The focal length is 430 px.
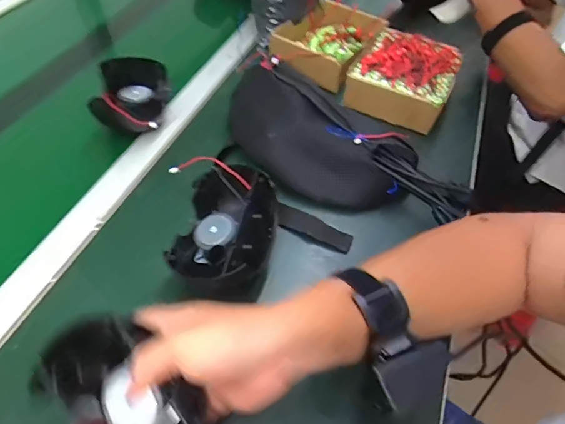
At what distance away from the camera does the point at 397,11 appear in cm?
92.0

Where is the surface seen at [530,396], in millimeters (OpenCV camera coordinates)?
(291, 217, 507)

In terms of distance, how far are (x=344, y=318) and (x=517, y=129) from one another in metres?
0.667

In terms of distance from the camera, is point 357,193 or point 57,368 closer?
point 57,368

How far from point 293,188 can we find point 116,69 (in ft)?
0.982

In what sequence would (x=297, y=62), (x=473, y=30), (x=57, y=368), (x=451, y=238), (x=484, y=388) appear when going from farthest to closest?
(x=473, y=30) → (x=297, y=62) → (x=484, y=388) → (x=451, y=238) → (x=57, y=368)

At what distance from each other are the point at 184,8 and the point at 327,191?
0.654 m

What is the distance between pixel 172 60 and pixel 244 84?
42.2 centimetres

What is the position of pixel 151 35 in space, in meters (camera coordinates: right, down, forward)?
(-0.297, -0.401, 0.980)

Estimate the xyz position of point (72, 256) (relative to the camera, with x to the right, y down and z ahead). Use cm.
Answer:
(-23.0, 4.9, 47.1)

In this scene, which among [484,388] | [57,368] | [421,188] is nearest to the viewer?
[57,368]

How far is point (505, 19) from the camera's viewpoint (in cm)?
68.6

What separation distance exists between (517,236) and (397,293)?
11.6 centimetres

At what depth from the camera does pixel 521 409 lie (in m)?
0.519

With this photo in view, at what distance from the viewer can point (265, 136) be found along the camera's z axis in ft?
1.797

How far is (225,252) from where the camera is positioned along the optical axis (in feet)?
1.305

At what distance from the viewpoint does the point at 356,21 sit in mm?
691

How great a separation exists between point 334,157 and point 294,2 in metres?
0.305

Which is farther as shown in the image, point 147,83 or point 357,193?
point 147,83

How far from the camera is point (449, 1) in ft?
2.340

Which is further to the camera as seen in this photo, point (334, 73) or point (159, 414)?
point (334, 73)

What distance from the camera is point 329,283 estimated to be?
325 mm

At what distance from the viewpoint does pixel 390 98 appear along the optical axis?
59.9cm
